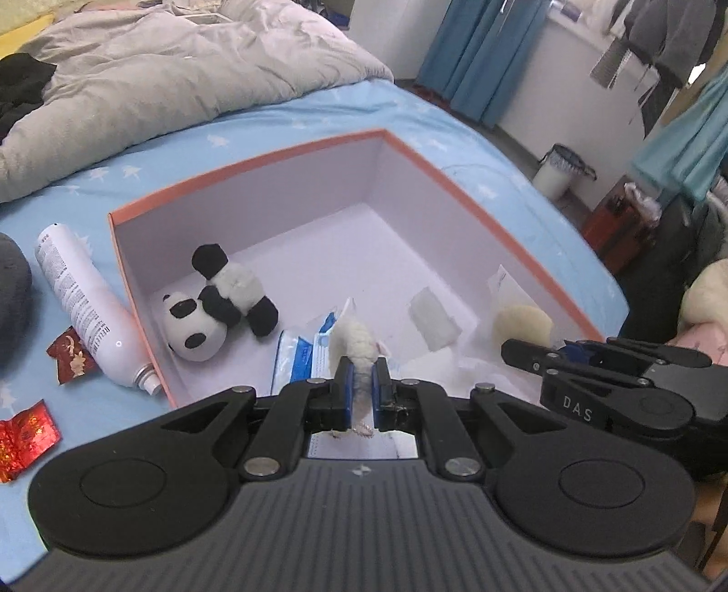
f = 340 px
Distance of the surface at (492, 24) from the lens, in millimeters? About 1463 mm
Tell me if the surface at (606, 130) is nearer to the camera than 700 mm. No
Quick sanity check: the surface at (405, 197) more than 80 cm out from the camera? No
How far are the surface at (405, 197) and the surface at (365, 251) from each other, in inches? About 3.1 in
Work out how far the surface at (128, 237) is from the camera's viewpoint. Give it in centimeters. About 23.3 cm
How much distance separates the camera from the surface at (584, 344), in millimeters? About 192 mm
